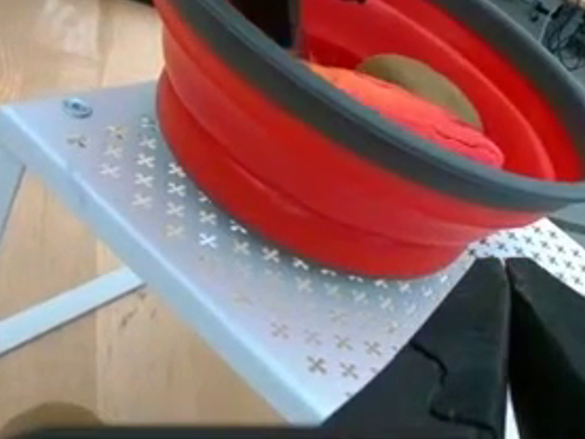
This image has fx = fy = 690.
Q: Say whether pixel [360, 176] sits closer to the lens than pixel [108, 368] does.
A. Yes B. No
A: A
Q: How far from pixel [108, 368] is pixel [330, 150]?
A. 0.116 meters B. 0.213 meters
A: B
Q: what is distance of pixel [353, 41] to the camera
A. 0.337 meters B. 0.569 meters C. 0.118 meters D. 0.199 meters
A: A
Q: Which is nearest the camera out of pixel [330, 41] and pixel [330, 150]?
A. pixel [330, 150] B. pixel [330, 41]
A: A
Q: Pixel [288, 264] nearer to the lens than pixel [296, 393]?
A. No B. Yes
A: A
